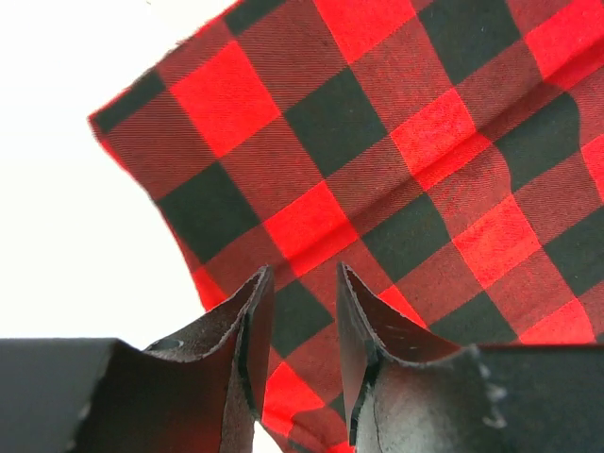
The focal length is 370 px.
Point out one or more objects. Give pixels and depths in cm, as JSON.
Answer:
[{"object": "red-and-black flannel shirt", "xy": [396, 160], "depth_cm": 18.8}]

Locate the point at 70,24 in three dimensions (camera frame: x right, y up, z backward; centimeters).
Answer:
(-10.7, 9.2, -16.4)

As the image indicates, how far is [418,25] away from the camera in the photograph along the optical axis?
0.173 metres

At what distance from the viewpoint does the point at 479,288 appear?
21.2 centimetres

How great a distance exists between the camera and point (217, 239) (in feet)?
0.632

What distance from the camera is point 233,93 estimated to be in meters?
0.176

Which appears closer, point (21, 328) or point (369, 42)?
point (369, 42)

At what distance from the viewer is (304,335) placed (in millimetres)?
212

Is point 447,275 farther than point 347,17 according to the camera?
Yes

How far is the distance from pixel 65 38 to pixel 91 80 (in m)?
0.020

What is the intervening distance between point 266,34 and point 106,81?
7.8 cm

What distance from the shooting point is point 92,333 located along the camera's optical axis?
20.8 cm

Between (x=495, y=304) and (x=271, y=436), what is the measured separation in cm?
16.1

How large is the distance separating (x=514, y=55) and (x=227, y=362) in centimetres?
19.3

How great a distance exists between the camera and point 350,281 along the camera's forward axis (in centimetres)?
12.0

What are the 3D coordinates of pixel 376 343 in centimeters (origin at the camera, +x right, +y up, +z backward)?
(1.4, -2.3, -7.3)

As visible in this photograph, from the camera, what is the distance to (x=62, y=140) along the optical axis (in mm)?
178
